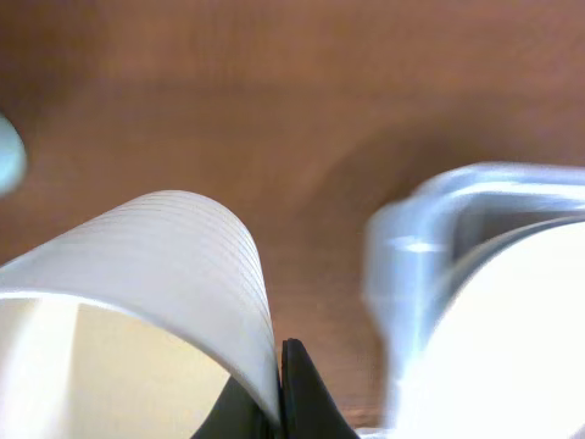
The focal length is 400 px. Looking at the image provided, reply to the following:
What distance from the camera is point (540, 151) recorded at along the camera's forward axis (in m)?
0.298

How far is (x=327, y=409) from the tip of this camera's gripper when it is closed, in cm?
3.4

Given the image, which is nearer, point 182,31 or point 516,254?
point 516,254

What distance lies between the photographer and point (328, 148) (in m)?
0.290

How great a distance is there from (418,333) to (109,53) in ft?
0.922

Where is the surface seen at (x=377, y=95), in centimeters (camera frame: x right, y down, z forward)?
(6.1, -9.0, 28.9)

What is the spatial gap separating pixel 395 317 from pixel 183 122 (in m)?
0.204

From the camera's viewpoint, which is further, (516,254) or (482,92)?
(482,92)

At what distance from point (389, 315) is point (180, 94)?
0.724ft

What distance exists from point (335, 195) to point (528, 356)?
0.176 m

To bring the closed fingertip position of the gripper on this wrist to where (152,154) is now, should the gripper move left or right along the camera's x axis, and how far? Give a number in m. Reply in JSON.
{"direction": "left", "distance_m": 0.096}

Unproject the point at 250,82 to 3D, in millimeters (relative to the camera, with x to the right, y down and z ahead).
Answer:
(-31, -99, 284)

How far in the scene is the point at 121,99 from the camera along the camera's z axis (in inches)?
10.95

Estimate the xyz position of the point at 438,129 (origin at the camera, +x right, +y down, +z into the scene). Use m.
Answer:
(0.106, -0.066, 0.293)

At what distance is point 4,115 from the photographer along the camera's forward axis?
0.274 metres

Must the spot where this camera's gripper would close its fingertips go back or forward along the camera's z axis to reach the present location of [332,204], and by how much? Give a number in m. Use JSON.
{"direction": "forward", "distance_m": 0.197}

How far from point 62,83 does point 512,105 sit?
32.7 centimetres

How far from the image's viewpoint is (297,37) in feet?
0.932

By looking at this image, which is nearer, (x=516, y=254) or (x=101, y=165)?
(x=516, y=254)

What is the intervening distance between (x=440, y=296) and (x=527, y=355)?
0.311 ft

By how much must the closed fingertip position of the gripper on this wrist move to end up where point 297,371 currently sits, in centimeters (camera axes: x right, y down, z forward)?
(0.5, -0.5, -2.0)

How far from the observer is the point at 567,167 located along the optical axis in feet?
0.986

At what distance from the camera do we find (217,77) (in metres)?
0.282

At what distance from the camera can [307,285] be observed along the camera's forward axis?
0.293 metres

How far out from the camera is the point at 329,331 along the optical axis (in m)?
0.297
